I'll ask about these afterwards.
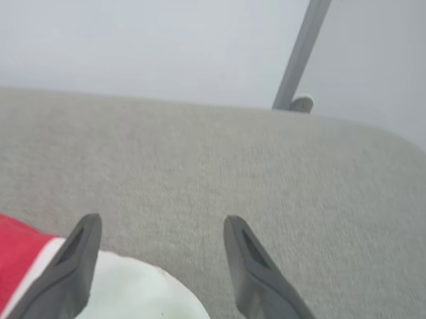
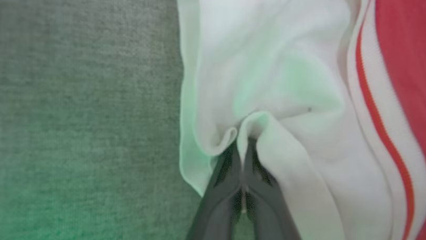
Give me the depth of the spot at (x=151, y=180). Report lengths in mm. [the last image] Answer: 87
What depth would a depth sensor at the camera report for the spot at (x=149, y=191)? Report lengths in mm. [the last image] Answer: 88
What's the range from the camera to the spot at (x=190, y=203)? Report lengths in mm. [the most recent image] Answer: 89
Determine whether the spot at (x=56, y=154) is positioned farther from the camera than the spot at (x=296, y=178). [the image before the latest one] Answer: No
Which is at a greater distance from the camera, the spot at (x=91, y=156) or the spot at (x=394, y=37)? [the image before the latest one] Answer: spot at (x=394, y=37)
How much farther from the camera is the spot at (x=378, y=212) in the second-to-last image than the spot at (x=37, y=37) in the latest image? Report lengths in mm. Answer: 228
